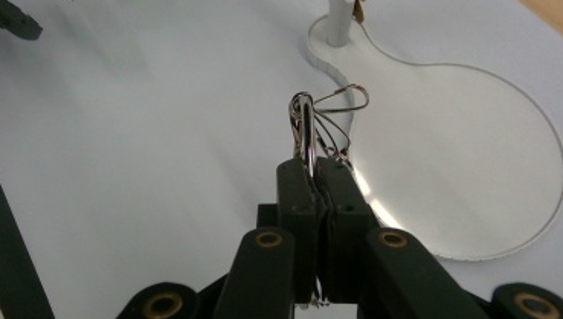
Give me the depth of the surface at [232, 49].
[a] 331 millimetres
[b] 228 millimetres
Answer: [a] 331 millimetres
Where along the depth axis is the surface at [168, 112], counting from the camera?
[a] 1355 millimetres
[b] 652 millimetres
[c] 313 millimetres
Answer: [c] 313 millimetres
Say which is nearer to the lens: the surface at [189, 200] or the surface at [95, 66].
[a] the surface at [95, 66]
[b] the surface at [189, 200]
Answer: [b] the surface at [189, 200]
